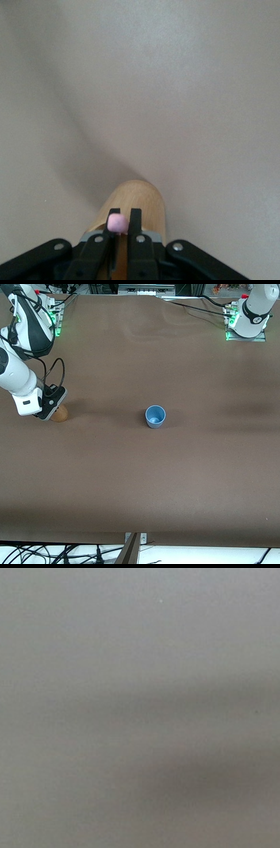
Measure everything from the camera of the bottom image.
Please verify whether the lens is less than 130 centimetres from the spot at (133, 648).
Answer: yes
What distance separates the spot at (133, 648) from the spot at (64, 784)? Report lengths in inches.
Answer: The distance is about 6.9 inches.
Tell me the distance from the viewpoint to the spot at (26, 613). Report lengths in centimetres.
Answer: Close to 57.7 centimetres.
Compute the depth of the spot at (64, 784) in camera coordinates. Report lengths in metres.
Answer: Close to 0.620 metres.
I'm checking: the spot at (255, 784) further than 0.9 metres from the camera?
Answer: no
